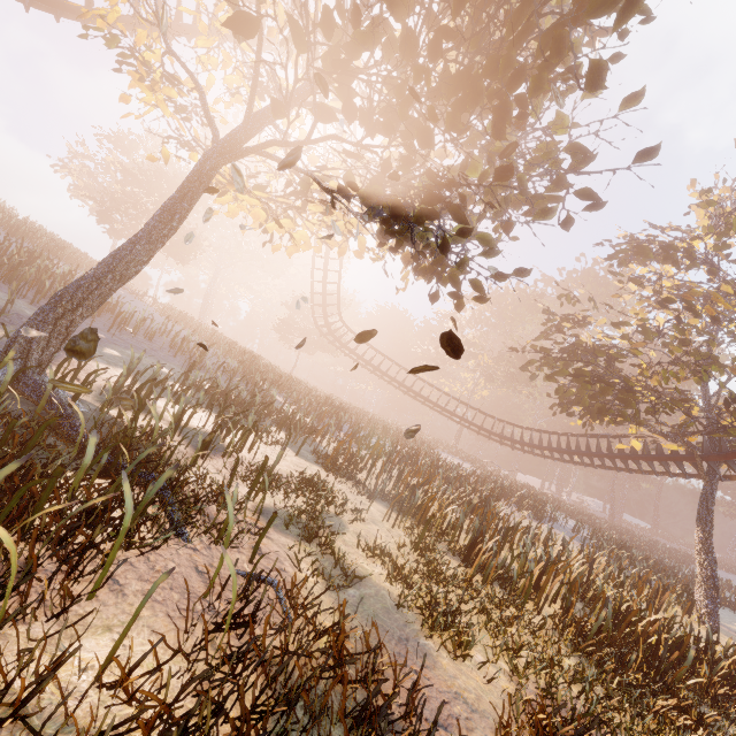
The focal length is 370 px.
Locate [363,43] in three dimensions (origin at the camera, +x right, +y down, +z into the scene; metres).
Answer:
(-0.06, -4.57, 5.18)

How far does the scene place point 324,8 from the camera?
14.9 feet

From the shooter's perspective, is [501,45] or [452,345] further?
[501,45]

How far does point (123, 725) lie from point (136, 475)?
3.25 m

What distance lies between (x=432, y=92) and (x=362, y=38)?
1195mm

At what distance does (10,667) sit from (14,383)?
487 cm

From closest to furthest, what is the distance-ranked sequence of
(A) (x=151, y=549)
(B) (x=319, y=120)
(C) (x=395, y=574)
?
(A) (x=151, y=549)
(B) (x=319, y=120)
(C) (x=395, y=574)

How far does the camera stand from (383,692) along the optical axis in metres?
3.69

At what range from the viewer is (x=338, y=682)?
11.6 feet

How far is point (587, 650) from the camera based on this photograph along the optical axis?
686 centimetres

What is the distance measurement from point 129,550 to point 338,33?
818cm

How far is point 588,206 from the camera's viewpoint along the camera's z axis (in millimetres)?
7355

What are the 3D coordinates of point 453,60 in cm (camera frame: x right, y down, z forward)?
(116, -417, 499)

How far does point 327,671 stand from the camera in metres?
3.46

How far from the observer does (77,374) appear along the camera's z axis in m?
7.54

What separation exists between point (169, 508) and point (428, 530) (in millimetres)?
7518

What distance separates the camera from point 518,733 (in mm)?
3516

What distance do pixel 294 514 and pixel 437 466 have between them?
14.4 meters

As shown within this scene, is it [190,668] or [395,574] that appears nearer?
[190,668]

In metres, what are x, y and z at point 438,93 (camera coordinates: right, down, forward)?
(1.03, -3.99, 5.36)

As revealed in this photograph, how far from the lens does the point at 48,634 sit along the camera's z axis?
269cm

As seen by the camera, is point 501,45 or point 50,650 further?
point 501,45

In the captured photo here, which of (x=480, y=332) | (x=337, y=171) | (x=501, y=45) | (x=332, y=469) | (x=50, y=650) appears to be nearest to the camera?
(x=50, y=650)
